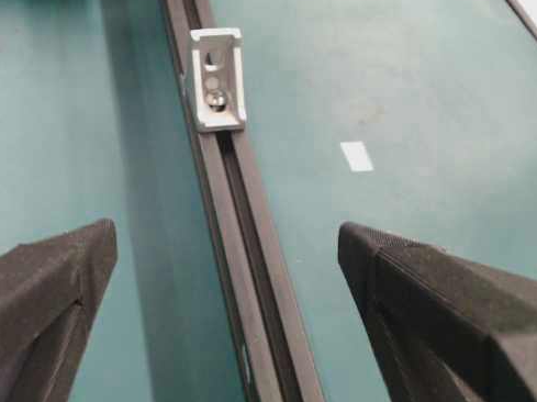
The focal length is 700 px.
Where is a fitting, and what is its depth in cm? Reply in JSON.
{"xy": [216, 79], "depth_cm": 27.5}
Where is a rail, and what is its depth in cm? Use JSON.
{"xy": [248, 277], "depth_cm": 22.5}
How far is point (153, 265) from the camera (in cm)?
26.7
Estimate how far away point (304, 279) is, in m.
0.27
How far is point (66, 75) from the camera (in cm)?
33.0
